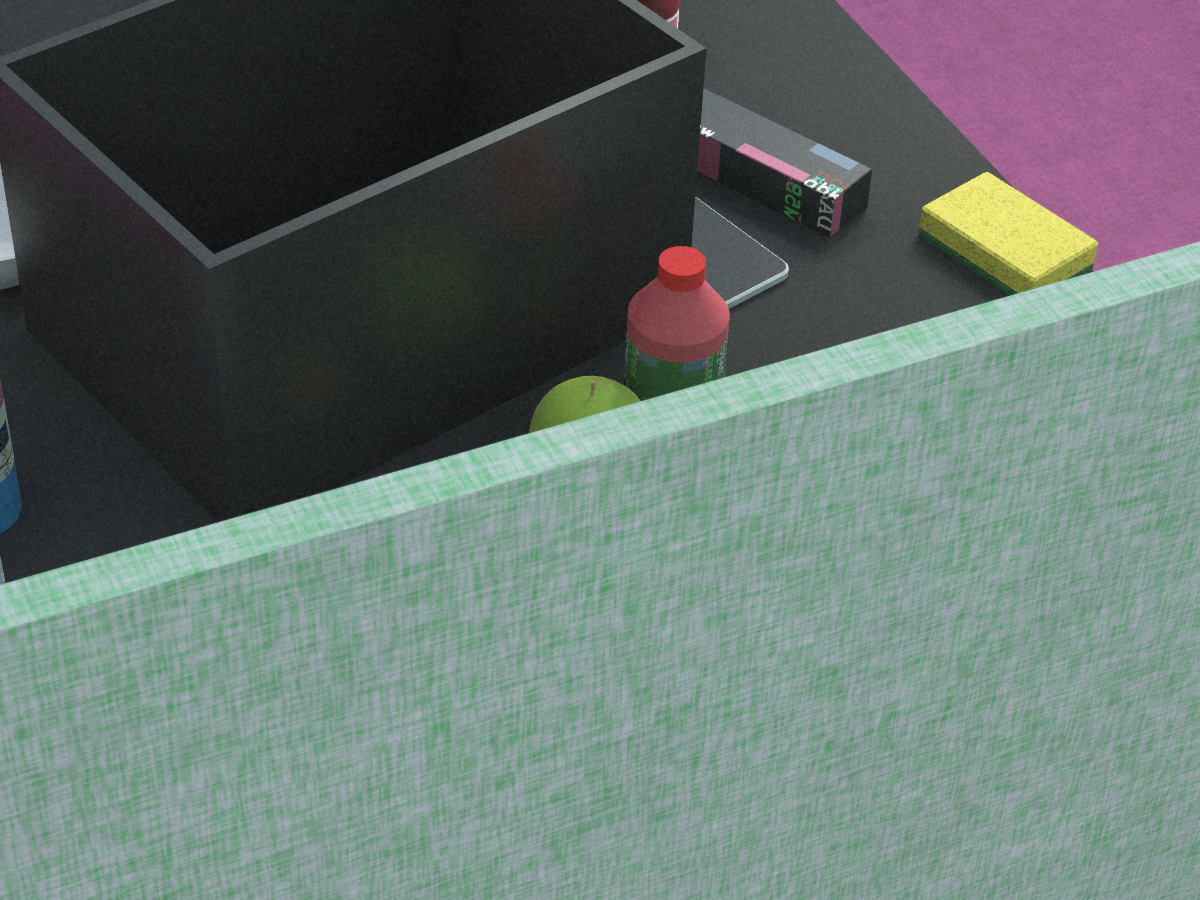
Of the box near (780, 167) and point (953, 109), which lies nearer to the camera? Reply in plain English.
The box near (780, 167), by the look of it.
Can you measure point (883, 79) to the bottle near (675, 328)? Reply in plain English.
Close to 0.5 m.
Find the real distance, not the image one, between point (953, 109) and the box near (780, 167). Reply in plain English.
1.7 m
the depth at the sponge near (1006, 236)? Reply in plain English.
Maybe 1.8 m.
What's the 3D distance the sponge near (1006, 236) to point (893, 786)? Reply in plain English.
Looks like 0.8 m.
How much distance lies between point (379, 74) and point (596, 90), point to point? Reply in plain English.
Roughly 0.3 m in a straight line.
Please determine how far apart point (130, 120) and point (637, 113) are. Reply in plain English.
About 0.3 m, straight-line.
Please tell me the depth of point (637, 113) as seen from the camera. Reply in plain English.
Looks like 1.6 m.
